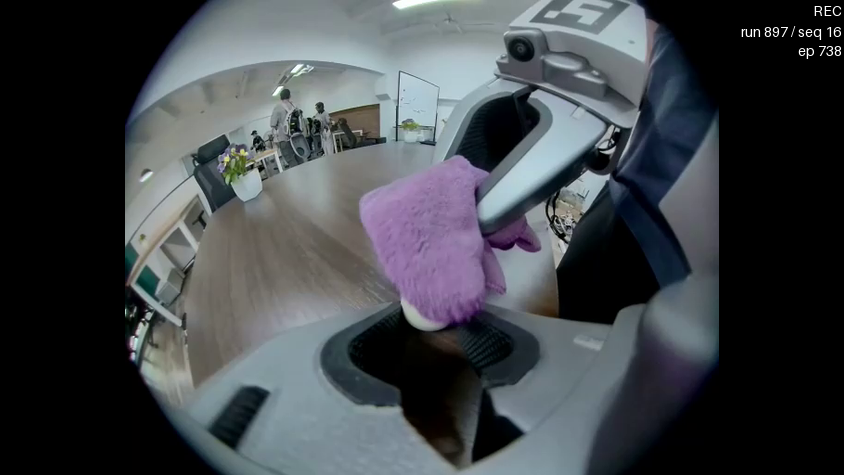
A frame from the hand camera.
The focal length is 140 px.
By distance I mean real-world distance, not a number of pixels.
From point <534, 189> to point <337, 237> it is 0.20m.
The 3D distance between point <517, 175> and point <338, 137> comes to 5.03m.
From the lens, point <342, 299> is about 0.11m away.
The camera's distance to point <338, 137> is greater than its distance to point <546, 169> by 3.20m.
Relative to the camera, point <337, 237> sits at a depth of 0.16m.
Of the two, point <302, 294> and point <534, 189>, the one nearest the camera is point <534, 189>.
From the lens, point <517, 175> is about 0.07m away.
